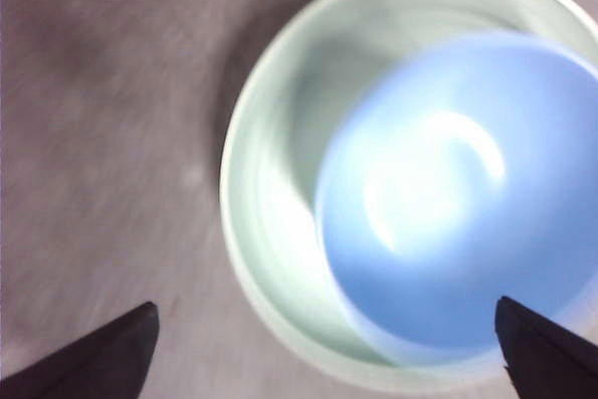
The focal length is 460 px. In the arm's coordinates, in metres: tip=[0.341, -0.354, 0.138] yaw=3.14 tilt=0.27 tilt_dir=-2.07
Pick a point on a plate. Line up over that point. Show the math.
Plate: at (272, 153)
Going straight down, the gripper lands at: (304, 236)
Error right in the picture: about -0.015 m
Error up in the picture: about 0.042 m
Picture right, in the arm's axes = (cos(yaw), sin(yaw)) = (cos(3.14), sin(3.14)) = (-1.000, 0.002)
Picture up, in the arm's axes = (-sin(yaw), cos(yaw)) = (-0.002, -1.000)
Move = error right * picture right + error up * picture up = -0.015 * (-1.000, 0.002) + 0.042 * (-0.002, -1.000) = (0.015, -0.042) m
Goal = tip + move = (0.341, -0.354) + (0.015, -0.042) = (0.356, -0.396) m
Length of the move = sqrt(0.015^2 + (-0.042)^2) = 0.045 m
Lined up before moving (within 0.02 m)? 0.045 >= 0.02, so no
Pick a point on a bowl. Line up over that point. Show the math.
Bowl: at (472, 203)
Going straight down, the gripper lands at: (304, 236)
Error right in the picture: about 0.086 m
Error up in the picture: about 0.015 m
Picture right, in the arm's axes = (cos(yaw), sin(yaw)) = (cos(3.14), sin(3.14)) = (-1.000, 0.002)
Picture up, in the arm's axes = (-sin(yaw), cos(yaw)) = (-0.002, -1.000)
Move = error right * picture right + error up * picture up = 0.086 * (-1.000, 0.002) + 0.015 * (-0.002, -1.000) = (-0.086, -0.015) m
Goal = tip + move = (0.341, -0.354) + (-0.086, -0.015) = (0.255, -0.369) m
Length of the move = sqrt((-0.086)^2 + (-0.015)^2) = 0.087 m
Lined up before moving (within 0.02 m)? 0.087 >= 0.02, so no
